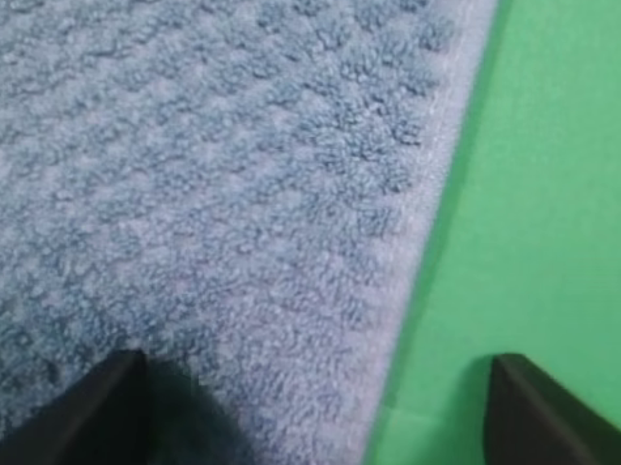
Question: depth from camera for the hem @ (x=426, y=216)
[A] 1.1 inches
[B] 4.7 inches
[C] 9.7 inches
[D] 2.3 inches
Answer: B

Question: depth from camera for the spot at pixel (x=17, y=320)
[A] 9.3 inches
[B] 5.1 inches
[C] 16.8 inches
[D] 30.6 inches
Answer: B

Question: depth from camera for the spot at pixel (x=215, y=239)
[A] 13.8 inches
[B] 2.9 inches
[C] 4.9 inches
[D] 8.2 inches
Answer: C

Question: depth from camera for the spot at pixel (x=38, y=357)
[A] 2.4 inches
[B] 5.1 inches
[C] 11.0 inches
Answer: B

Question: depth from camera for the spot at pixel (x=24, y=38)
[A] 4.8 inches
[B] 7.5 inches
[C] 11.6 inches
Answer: A

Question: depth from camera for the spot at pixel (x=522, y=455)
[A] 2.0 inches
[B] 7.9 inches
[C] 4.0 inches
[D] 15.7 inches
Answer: C

